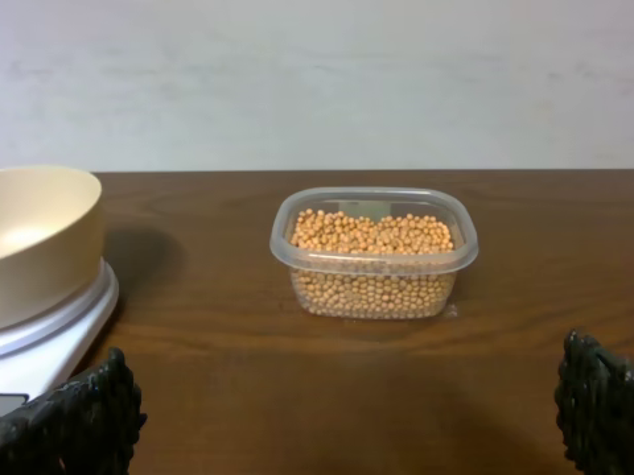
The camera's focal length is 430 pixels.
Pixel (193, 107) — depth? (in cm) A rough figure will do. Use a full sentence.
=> In camera coordinates, pixel (193, 107) has a depth of 58 cm.
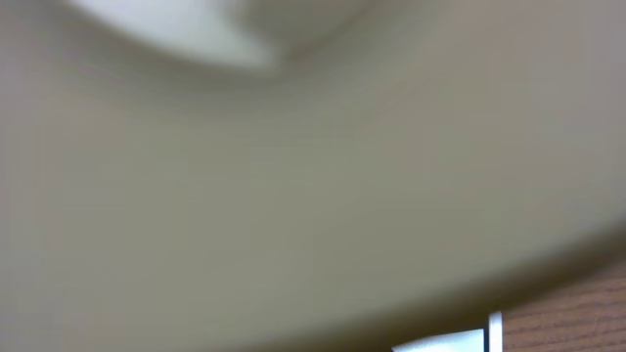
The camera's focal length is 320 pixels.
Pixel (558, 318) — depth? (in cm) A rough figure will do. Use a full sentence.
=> In camera coordinates, pixel (558, 318) has a depth of 12 cm.
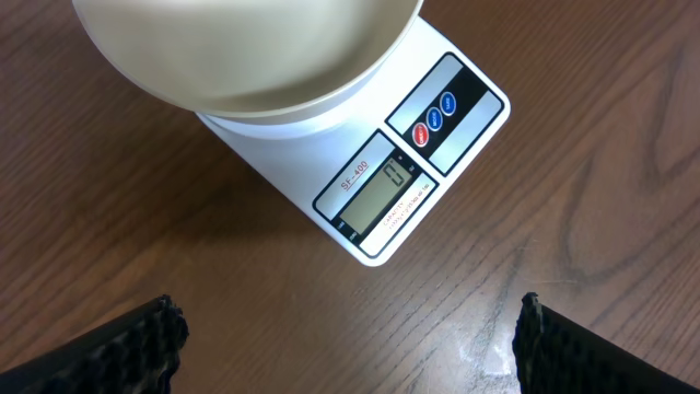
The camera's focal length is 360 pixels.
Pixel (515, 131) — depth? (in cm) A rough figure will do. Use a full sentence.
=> In camera coordinates, pixel (515, 131) has a depth of 26 cm.
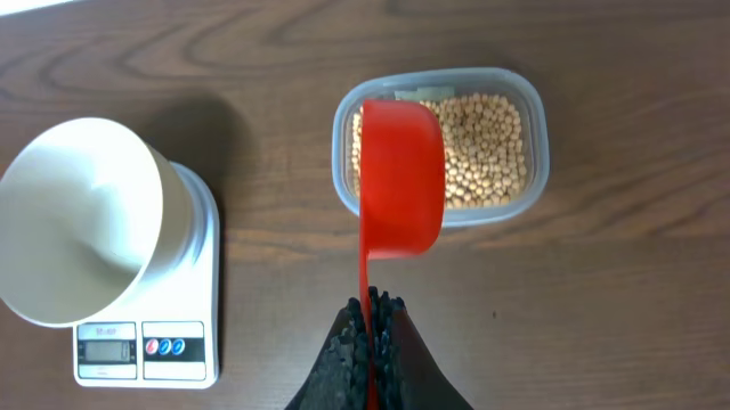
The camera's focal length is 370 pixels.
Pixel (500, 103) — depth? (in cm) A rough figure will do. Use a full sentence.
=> In camera coordinates, pixel (500, 103) has a depth of 30 cm.
